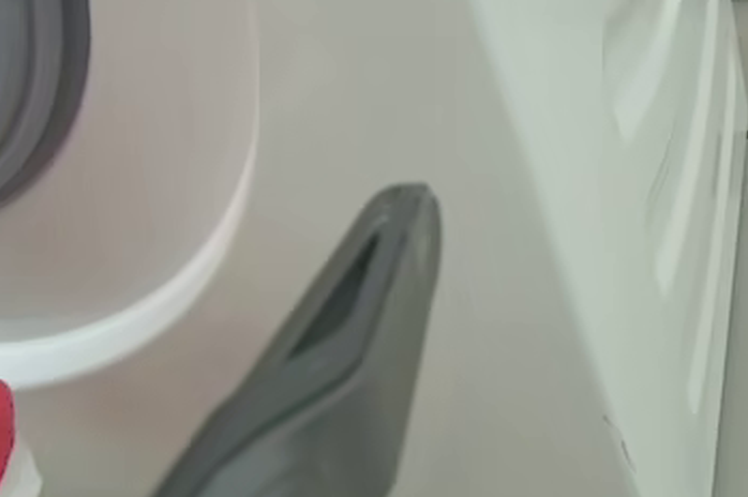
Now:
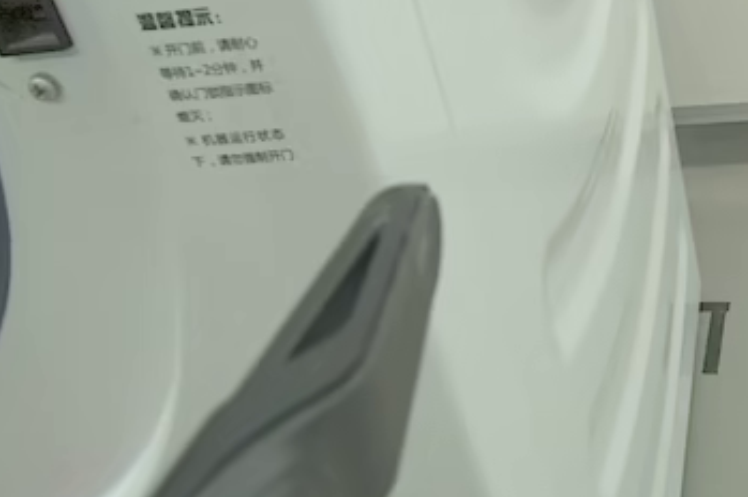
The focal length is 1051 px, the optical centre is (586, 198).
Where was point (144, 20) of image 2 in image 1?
out of view
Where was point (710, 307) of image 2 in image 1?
out of view
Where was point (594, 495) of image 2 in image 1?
[649, 281]
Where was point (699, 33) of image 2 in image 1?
out of view
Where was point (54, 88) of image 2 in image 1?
out of view
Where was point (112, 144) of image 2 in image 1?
out of view
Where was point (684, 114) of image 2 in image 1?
out of view
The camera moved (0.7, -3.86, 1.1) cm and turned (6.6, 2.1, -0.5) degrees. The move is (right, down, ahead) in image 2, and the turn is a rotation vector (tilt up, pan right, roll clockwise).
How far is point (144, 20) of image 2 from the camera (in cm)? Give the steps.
Same point in image 1: out of view, so can't triangulate
Depth by eye: about 25.5 cm
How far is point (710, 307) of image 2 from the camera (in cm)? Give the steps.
Same point in image 1: out of view, so can't triangulate
Depth by eye: about 87.4 cm
